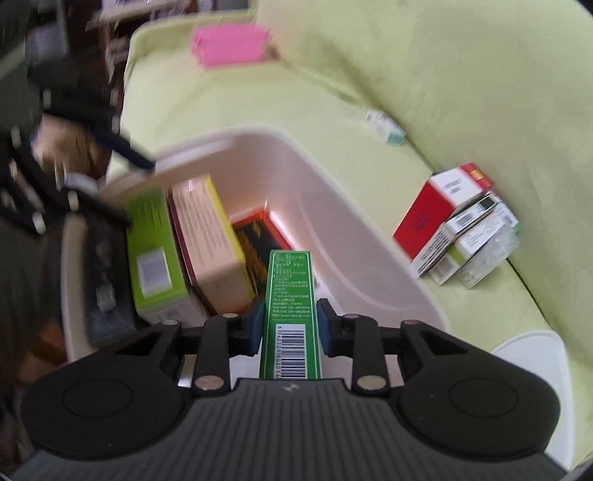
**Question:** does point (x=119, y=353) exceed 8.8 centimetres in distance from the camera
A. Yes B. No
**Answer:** B. No

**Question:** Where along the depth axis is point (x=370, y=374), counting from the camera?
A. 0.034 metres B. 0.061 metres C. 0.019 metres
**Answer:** B. 0.061 metres

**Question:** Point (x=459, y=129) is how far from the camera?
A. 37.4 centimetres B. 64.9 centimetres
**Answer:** A. 37.4 centimetres

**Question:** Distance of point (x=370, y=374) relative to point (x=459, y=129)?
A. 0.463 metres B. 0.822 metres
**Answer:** A. 0.463 metres

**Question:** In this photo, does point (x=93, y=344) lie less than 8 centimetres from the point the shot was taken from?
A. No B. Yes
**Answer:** A. No

